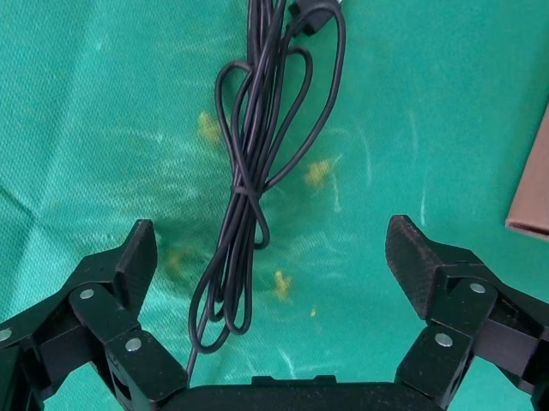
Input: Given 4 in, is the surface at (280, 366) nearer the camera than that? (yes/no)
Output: No.
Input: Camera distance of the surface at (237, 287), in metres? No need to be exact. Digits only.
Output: 0.16
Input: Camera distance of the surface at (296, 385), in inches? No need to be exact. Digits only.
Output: 3
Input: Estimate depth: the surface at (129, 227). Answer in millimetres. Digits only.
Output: 152
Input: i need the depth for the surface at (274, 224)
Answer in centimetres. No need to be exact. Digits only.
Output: 18
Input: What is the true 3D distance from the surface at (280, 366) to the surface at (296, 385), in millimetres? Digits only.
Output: 138
